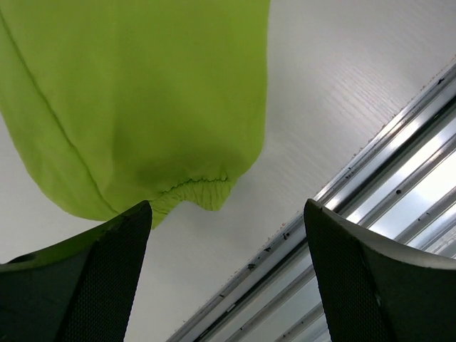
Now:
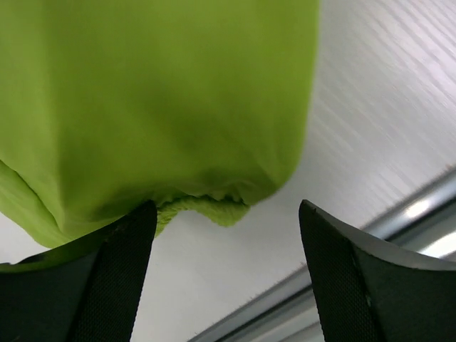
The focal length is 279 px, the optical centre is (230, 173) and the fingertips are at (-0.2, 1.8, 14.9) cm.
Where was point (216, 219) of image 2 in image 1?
[206, 205]
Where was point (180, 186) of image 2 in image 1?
[187, 167]
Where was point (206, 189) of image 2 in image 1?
[202, 172]
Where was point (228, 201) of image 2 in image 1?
[217, 181]
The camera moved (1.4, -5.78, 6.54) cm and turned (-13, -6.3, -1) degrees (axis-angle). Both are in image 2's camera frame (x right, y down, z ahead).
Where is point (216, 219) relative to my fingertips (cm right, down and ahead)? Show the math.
Same point in image 1: (206, 205)
Lens distortion: small
Corrected for the turn = (206, 205) rotated by (13, 6.3, 1) degrees = (237, 141)
Parallax in y = 141 − 219 = -78 px
Pixels from centre = 141 − 173 = -32 px
Depth = (focal length × move down − pixels from centre × move ahead) / parallax = (279 × (-5.78) − (-32) × 6.54) / (-78) = (-1612.62 − (-209.28)) / (-78) = -1403.34 / (-78) = 18.0 cm
Right of the camera = (x − centre x) × depth / focal length = (216 − 230) × 18.0 / 279 = -0.9 cm
Down from the camera = (y − centre y) × depth / focal length = (219 − 173) × 18.0 / 279 = 3.0 cm
From the fingertips = (right, down, depth) − fingertips = (-0.9, 3.0, 18.0) − (-0.2, 1.8, 14.9) = (-0.7, 1.2, 3.1) cm
Would closing now pinch that exact spot? no
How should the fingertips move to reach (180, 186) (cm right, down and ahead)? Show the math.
Same point in image 1: (187, 167)
Lens distortion: small
Corrected for the turn = (187, 167) rotated by (13, 6.3, 1) degrees = (218, 102)
Parallax in y = 102 − 186 = -84 px
Pixels from centre = 102 − 173 = -71 px
Depth = (focal length × move down − pixels from centre × move ahead) / parallax = (279 × (-5.78) − (-71) × 6.54) / (-84) = (-1612.62 − (-464.34)) / (-84) = -1148.28 / (-84) = 13.7 cm
Right of the camera = (x − centre x) × depth / focal length = (180 − 230) × 13.7 / 279 = -2.5 cm
Down from the camera = (y − centre y) × depth / focal length = (186 − 173) × 13.7 / 279 = 0.6 cm
From the fingertips = (right, down, depth) − fingertips = (-2.5, 0.6, 13.7) − (-0.2, 1.8, 14.9) = (-2.3, -1.2, -1.2) cm
Would closing now pinch that exact spot? maybe
